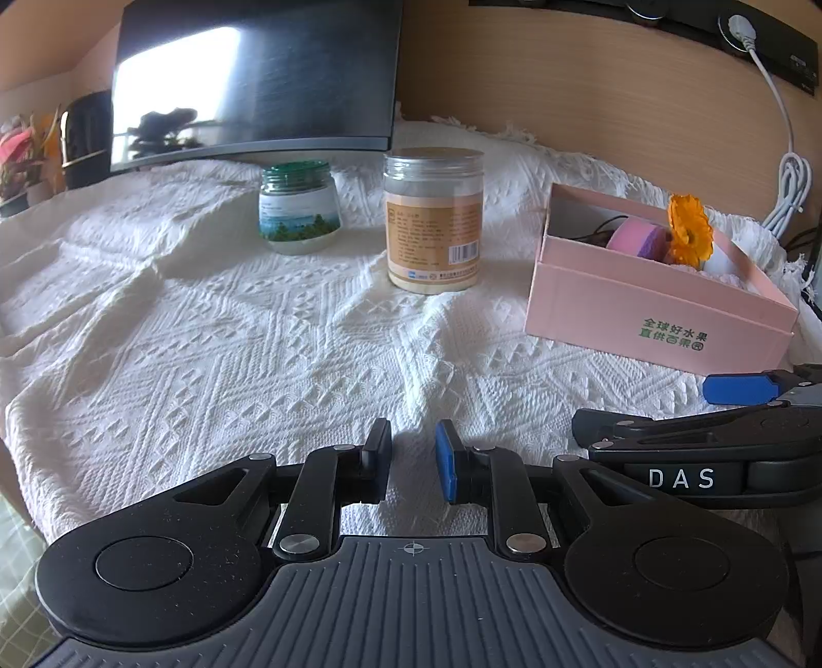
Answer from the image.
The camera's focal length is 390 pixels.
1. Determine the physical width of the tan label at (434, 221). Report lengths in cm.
6.8
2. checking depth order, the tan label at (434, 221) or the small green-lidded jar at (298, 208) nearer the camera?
tan label
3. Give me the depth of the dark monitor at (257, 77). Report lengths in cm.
40.3
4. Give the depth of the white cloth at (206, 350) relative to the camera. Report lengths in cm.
22.3
